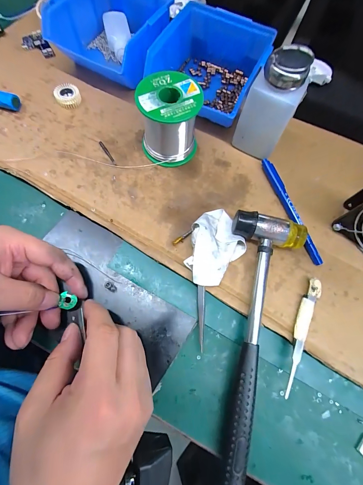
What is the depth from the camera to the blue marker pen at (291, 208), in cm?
27.0
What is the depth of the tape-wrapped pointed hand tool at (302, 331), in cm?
23.0
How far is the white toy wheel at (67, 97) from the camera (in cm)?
30.4
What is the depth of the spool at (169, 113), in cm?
26.2
